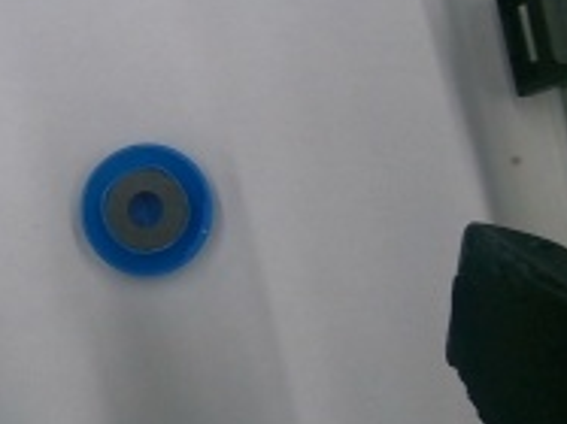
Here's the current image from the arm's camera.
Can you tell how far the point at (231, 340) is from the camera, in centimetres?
15.3 centimetres

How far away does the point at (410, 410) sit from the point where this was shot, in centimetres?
15.9 centimetres

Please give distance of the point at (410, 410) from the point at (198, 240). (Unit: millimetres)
63 millimetres

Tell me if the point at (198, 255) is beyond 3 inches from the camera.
yes

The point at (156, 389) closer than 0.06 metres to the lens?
no

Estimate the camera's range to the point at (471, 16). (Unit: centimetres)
16.5 centimetres

